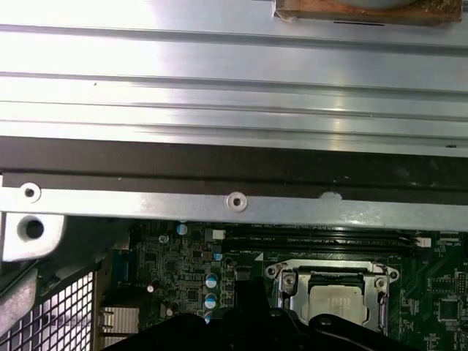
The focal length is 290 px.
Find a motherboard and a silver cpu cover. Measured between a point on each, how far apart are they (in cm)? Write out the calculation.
Motherboard: pixel (186, 265), depth ≈ 21.7 cm
Silver cpu cover: pixel (345, 289), depth ≈ 21.1 cm
Gap across the image ≈ 11.8 cm
Depth gap = 21.7 − 21.1 = 0.6 cm
Total distance = √(gap across the image² + depth gap²) = √(11.8² + 0.6²) = 11.8 cm
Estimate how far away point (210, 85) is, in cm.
24.8
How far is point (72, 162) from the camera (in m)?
0.07
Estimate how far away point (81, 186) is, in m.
0.07
